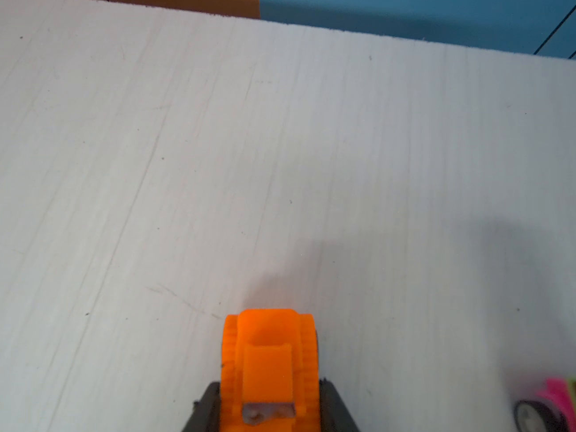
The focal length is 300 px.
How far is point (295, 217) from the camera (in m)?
0.12
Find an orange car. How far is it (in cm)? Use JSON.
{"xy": [265, 352], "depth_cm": 7.6}
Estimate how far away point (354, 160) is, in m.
0.13
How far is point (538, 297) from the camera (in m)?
0.11
